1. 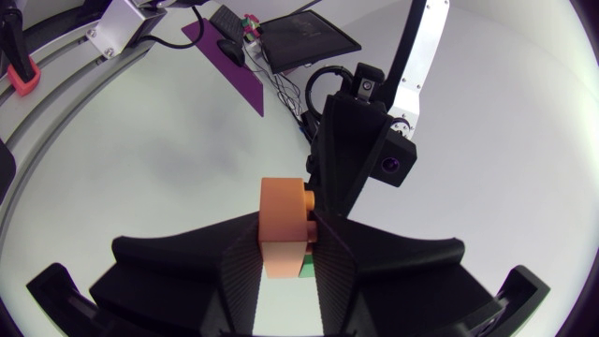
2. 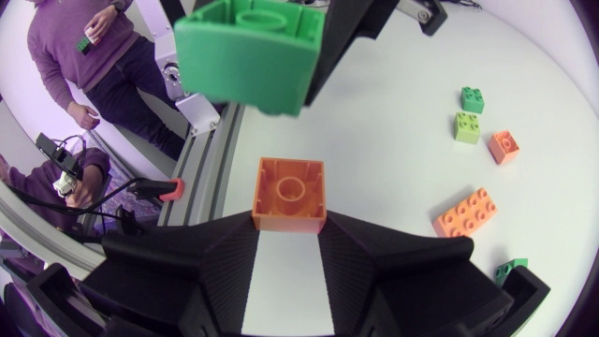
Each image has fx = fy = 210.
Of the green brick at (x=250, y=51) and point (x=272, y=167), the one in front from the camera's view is the green brick at (x=250, y=51).
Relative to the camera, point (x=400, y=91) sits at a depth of 0.276 metres.
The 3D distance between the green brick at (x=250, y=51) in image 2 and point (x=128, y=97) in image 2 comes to 1.042 metres.
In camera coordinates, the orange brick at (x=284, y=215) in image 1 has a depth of 0.102 metres.
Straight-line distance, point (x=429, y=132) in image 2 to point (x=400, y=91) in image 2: 0.089 metres.
